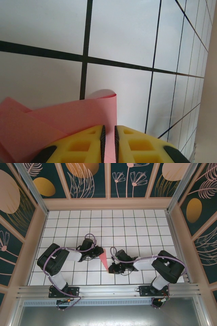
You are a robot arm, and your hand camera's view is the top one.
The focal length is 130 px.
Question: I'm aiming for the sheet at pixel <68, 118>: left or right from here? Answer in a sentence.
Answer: To bring the tool in line with the sheet at pixel <68, 118>, nudge it left.

